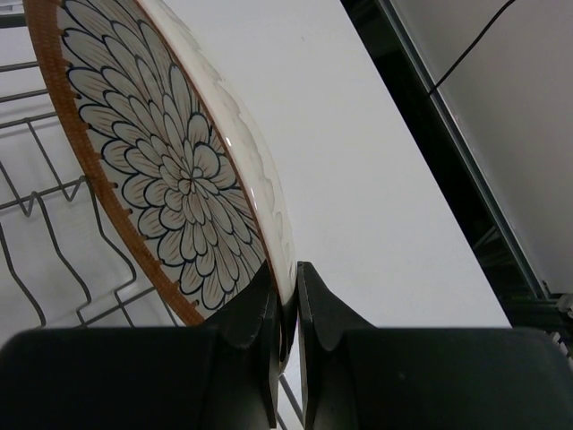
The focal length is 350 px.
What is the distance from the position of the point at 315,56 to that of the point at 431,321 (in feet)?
1.287

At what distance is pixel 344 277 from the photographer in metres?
0.425

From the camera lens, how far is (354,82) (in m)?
0.501

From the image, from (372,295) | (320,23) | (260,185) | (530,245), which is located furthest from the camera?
(530,245)

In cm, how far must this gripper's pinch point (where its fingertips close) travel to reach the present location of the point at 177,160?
9.2

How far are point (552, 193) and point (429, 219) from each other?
293mm

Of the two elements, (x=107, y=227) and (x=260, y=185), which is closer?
(x=260, y=185)

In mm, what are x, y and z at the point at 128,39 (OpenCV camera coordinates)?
(-73, -79, 154)

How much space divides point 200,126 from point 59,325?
234 millimetres

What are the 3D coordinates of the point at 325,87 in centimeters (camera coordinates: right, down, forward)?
(4.4, -17.8, 47.3)

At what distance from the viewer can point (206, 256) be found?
8.70 inches

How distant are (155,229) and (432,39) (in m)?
0.655

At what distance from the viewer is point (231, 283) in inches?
8.32

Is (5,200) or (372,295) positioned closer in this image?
(5,200)

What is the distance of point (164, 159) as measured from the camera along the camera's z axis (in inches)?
7.87

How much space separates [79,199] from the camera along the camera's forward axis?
0.310 metres

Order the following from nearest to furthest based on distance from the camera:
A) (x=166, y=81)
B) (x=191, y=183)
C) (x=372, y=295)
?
(x=166, y=81), (x=191, y=183), (x=372, y=295)

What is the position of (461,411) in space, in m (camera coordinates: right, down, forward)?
(0.014, 0.016, 0.029)

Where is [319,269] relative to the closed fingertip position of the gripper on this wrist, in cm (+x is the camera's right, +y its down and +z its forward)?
(3.3, 3.7, 26.2)

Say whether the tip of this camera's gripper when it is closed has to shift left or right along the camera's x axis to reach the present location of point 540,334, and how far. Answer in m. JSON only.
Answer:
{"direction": "right", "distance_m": 0.027}

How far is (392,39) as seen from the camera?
2.305 ft

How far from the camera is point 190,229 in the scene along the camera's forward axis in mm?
222

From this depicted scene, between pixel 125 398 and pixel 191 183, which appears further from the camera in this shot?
pixel 191 183

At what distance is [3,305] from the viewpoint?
0.893ft

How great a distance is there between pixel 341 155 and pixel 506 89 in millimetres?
369

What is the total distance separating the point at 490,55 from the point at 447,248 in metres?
0.355

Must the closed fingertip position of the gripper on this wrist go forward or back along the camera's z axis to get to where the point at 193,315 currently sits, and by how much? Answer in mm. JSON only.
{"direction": "forward", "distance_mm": 80}
